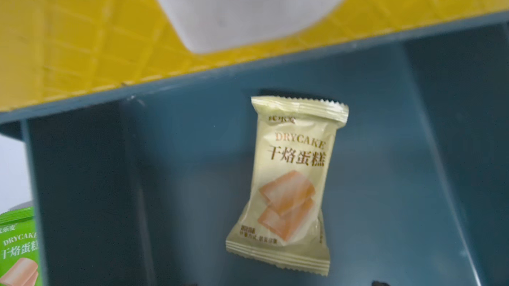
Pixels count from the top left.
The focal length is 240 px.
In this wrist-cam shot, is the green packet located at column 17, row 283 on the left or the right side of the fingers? left
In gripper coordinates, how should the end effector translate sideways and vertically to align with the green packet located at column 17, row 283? left 0.190 m, then down 0.082 m
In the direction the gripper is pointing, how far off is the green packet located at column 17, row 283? 0.058 m
